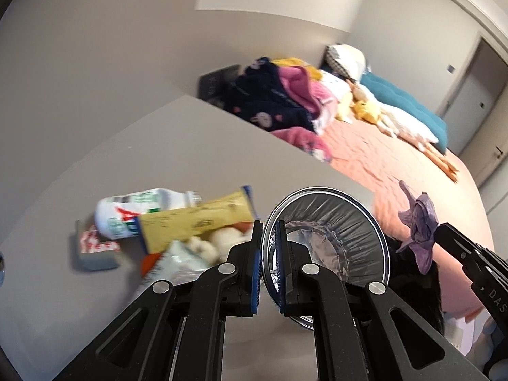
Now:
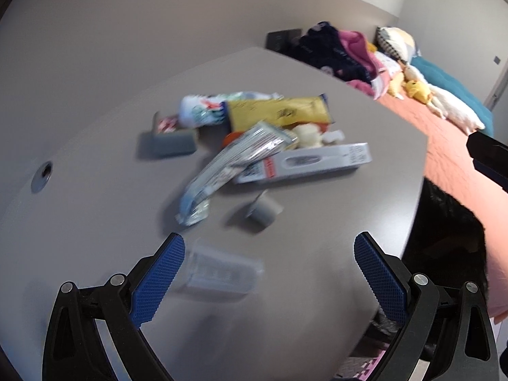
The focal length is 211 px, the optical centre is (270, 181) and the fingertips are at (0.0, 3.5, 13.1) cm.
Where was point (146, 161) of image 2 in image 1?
[79, 273]
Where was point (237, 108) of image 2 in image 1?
[150, 225]
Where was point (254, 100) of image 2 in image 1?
[166, 211]
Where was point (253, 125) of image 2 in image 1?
[168, 246]
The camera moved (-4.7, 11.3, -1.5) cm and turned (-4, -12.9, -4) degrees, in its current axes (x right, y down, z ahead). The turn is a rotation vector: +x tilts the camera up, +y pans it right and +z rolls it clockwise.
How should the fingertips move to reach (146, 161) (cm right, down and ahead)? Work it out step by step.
Match in image 1: (79, 273)
Lens distortion: too large to triangulate
Depth: about 23.4 cm
Right of the camera: about -15.8 cm
Down from the camera: about -2.5 cm
Offset = (right, down, depth) - fingertips = (-15.8, -2.5, 23.4) - (0.0, 3.5, 13.1) = (-15.8, -6.0, 10.3) cm
Would the fingertips close on that exact spot? no
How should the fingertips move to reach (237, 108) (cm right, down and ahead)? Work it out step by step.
Match in image 1: (150, 225)
Lens distortion: too large to triangulate
Depth: about 24.1 cm
Right of the camera: about -3.9 cm
Down from the camera: about -8.8 cm
Offset = (right, down, depth) - fingertips = (-3.9, -8.8, 24.1) - (0.0, 3.5, 13.1) = (-3.9, -12.3, 11.0) cm
Would the fingertips close on that exact spot? no
